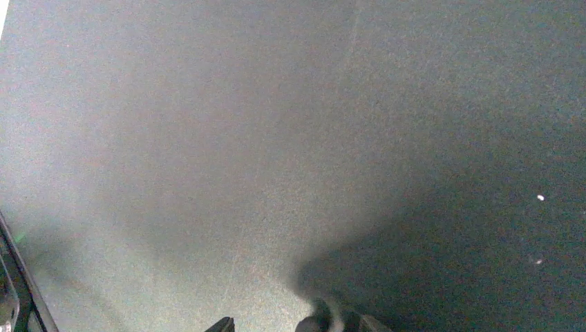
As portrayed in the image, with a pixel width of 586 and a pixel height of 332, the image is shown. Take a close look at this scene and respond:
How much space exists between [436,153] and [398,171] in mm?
14

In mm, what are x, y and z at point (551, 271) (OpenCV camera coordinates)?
(74, 29, 83)

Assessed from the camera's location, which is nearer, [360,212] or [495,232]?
[495,232]

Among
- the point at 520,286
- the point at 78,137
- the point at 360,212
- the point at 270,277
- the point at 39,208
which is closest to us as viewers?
the point at 520,286

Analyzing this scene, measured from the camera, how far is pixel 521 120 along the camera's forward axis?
9.0 cm

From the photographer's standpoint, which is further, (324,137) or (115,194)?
(115,194)

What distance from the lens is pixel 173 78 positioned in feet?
0.621

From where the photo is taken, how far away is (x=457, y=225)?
0.318ft

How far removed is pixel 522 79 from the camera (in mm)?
90

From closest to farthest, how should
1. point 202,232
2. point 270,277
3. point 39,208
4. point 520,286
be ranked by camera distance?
1. point 520,286
2. point 270,277
3. point 202,232
4. point 39,208

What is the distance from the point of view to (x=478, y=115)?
0.096 meters

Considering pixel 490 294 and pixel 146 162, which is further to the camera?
pixel 146 162

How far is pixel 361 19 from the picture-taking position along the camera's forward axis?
0.399ft

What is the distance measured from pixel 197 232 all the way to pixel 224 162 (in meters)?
0.042

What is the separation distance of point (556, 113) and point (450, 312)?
0.068 metres

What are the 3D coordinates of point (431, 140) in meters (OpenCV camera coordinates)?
(0.049, -0.009, 0.103)

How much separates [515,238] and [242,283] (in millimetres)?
112

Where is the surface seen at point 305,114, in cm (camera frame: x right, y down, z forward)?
(0.7, -2.3, 13.3)

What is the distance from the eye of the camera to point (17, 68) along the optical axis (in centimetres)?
37.6

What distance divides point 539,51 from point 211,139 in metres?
0.142

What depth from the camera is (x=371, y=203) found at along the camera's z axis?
0.113 m

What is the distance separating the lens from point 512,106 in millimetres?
91

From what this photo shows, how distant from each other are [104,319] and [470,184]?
24.7cm
